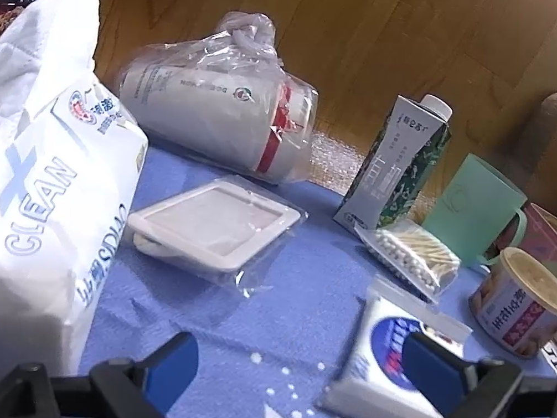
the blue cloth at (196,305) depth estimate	19 cm
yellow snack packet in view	False
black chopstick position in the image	Not found
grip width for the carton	5 cm
